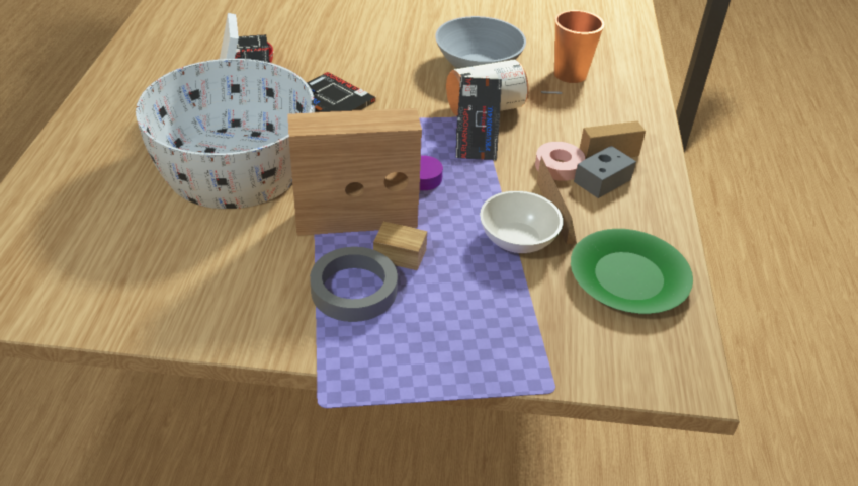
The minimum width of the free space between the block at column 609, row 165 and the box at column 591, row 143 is 7 mm.
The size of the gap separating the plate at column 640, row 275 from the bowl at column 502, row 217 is 27 mm.
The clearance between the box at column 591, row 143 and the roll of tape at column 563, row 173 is 6 mm.
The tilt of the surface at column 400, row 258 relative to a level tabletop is 90°.
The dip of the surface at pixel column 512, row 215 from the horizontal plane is 43°.
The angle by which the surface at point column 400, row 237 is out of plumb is 90°.
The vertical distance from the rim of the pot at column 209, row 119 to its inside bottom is 102 mm.
